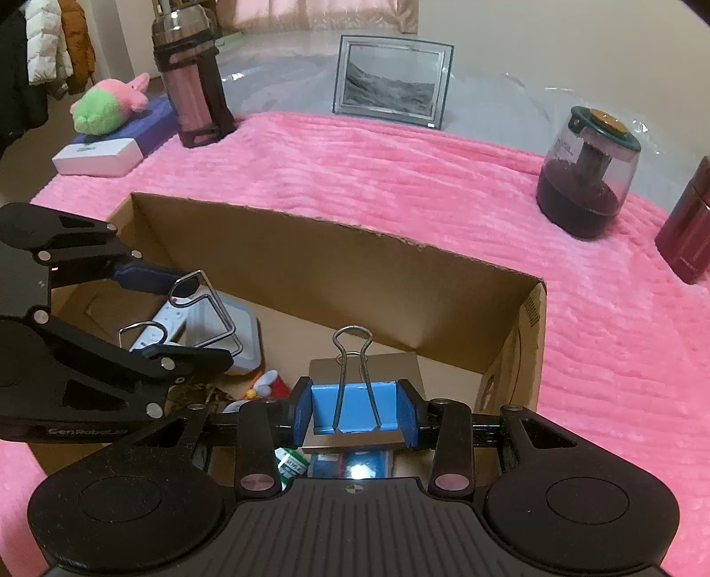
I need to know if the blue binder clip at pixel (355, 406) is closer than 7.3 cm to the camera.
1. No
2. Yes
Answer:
1.
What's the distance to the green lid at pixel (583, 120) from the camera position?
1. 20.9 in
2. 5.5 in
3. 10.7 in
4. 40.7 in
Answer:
3.
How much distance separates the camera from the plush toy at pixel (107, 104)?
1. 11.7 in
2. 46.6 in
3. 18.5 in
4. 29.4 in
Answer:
3.
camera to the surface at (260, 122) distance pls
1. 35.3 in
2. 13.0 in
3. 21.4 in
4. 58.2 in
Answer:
3.
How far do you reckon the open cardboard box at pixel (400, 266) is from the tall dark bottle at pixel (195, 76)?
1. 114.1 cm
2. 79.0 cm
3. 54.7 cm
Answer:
3.
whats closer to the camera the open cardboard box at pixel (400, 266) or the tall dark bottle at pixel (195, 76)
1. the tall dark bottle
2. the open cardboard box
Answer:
2.
